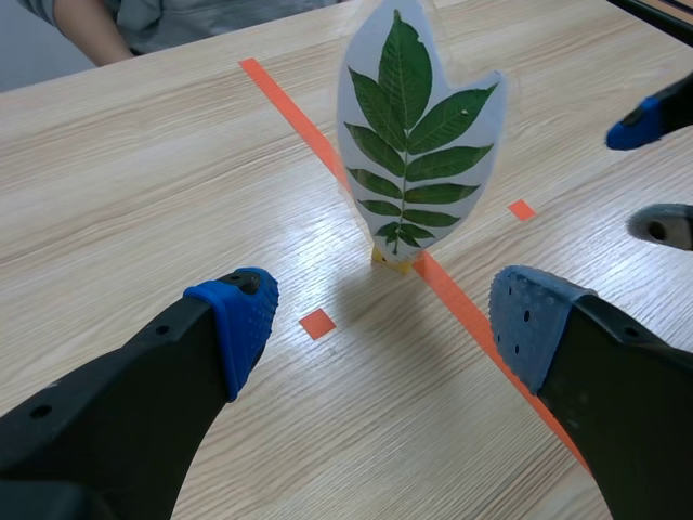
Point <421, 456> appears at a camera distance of 269 mm.
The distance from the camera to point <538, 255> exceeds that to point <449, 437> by 75 mm.
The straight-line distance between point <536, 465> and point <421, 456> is 74 mm.
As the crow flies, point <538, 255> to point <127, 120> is 403 mm.
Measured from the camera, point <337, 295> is 326 mm away.
